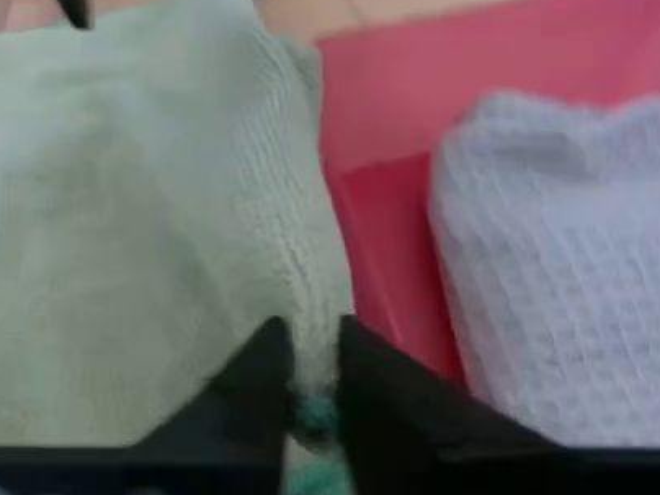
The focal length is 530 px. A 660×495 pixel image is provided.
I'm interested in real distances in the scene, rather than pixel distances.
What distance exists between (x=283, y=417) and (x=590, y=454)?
0.039 m

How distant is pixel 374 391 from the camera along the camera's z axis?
7.5 centimetres

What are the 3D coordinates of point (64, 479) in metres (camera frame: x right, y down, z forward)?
(-0.018, 0.016, 0.033)

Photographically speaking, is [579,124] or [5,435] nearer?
[5,435]

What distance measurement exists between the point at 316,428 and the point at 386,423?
0.083 ft

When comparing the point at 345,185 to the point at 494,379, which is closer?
the point at 494,379

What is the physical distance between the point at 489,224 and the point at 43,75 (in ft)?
0.852

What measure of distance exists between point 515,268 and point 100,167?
15.8 centimetres

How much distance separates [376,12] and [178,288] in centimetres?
25.1

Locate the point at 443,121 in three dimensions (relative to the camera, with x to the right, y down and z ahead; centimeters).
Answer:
(4.9, -5.6, 24.3)

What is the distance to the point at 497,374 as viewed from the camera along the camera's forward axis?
168 mm

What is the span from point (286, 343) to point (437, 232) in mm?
129

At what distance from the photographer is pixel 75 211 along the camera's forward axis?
0.615 ft

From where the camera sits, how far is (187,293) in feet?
0.528

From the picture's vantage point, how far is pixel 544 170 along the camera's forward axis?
207 millimetres

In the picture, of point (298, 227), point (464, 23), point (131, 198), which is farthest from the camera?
point (464, 23)

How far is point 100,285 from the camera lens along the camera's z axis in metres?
0.167

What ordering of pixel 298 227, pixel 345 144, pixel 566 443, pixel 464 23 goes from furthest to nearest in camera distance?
pixel 345 144, pixel 464 23, pixel 566 443, pixel 298 227

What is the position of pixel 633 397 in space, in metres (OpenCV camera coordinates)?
(0.085, 0.043, 0.163)

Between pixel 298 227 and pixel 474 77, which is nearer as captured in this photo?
pixel 298 227

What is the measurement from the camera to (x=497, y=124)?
217 millimetres

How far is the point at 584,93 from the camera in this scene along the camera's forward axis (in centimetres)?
24.7

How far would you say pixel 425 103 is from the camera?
0.771 ft
